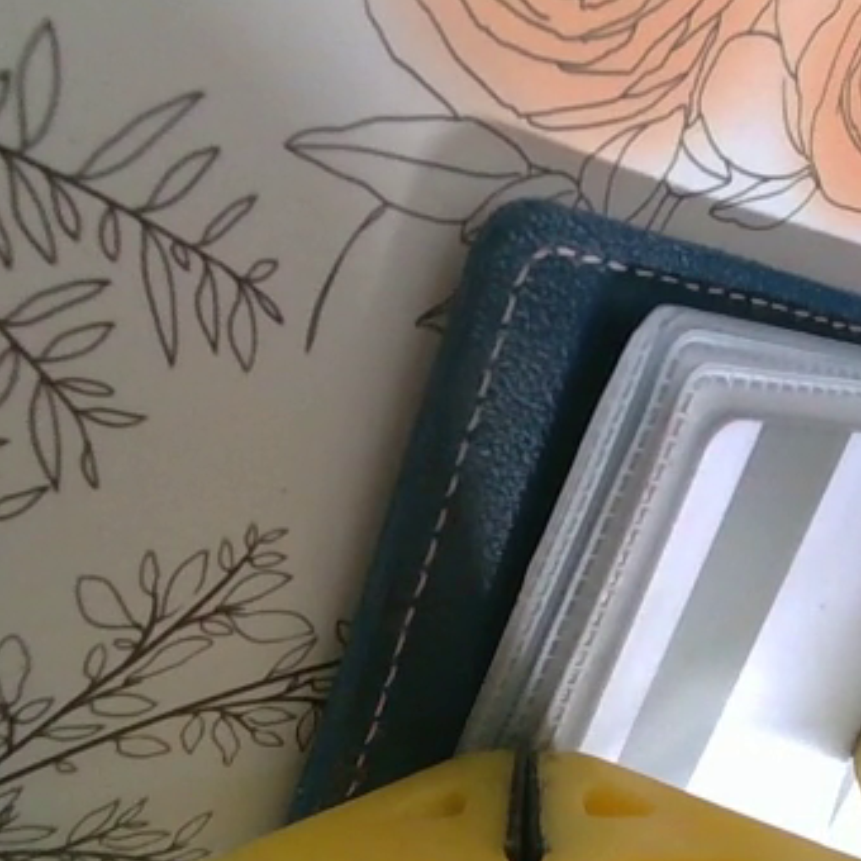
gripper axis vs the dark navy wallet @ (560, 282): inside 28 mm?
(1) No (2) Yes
(1) No
